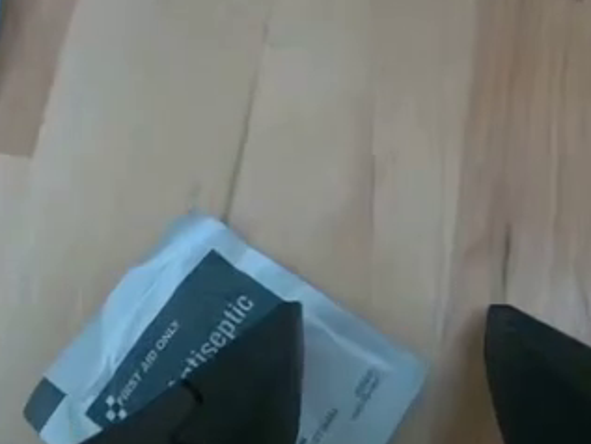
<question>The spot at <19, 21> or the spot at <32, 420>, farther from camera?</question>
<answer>The spot at <19, 21> is farther.</answer>
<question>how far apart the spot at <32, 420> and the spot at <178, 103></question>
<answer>I'd say 6.7 cm.</answer>
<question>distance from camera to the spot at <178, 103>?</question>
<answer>It's about 12.7 cm away.</answer>
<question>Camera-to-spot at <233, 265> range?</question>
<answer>11.8 cm or so.</answer>
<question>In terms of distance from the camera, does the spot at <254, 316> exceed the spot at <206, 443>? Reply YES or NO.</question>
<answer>YES.</answer>
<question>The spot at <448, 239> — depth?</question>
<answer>11.5 cm, roughly.</answer>
